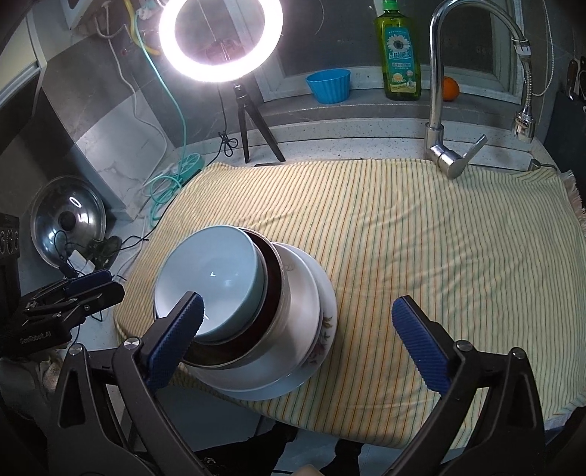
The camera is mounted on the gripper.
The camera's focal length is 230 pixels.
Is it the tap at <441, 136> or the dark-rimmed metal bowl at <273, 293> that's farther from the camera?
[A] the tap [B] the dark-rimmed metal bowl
A
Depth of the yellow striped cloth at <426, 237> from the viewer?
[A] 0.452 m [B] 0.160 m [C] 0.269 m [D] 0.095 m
C
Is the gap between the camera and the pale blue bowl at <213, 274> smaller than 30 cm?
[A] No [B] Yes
B
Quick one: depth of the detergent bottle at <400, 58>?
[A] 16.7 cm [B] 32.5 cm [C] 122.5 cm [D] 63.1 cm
B
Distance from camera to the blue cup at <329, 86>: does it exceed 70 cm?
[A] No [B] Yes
A
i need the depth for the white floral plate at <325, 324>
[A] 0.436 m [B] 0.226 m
B
